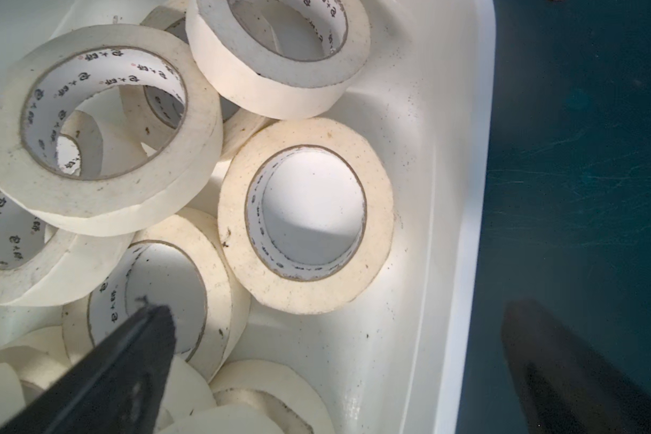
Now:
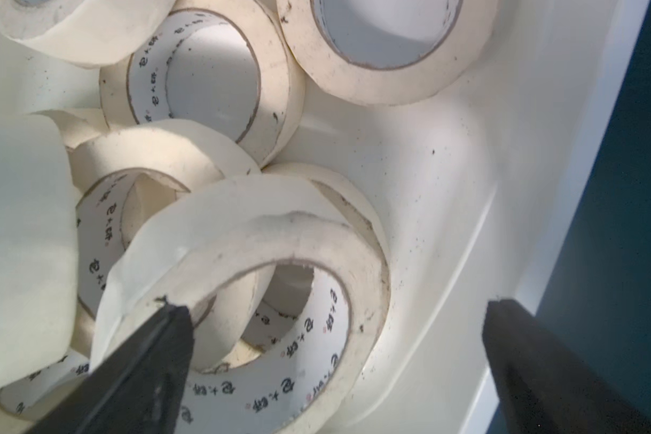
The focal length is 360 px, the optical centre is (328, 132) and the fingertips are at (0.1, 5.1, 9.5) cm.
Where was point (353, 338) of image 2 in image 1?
out of view
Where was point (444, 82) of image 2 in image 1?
[360, 288]
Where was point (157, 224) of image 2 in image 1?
out of view
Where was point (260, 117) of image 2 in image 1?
[208, 334]
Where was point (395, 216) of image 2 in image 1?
[341, 404]
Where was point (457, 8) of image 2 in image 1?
[364, 223]
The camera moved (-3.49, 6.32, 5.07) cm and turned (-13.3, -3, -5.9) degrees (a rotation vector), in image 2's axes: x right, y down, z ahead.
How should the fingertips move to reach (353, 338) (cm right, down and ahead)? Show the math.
Same point in image 1: out of view, so can't triangulate
Depth ≈ 14.6 cm
Right of the camera ≈ 1.0 cm
Down from the camera ≈ 7.8 cm
From the fingertips = (right, down, depth) − fingertips = (1.0, 7.8, 14.6) − (0.1, 5.1, 9.5) = (0.9, 2.7, 5.1) cm
Is that point where the fingertips would close? no
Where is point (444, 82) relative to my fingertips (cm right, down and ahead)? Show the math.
Same point in image 1: (360, 288)
Lens distortion: small, but non-square pixels can throw off triangulation
Depth ≈ 18.9 cm
Right of the camera ≈ 6.1 cm
Down from the camera ≈ -2.4 cm
From the fingertips = (right, down, depth) − fingertips = (6.1, -2.4, 18.9) − (0.1, 5.1, 9.5) = (6.0, -7.5, 9.4) cm
Is that point where the fingertips would close? no
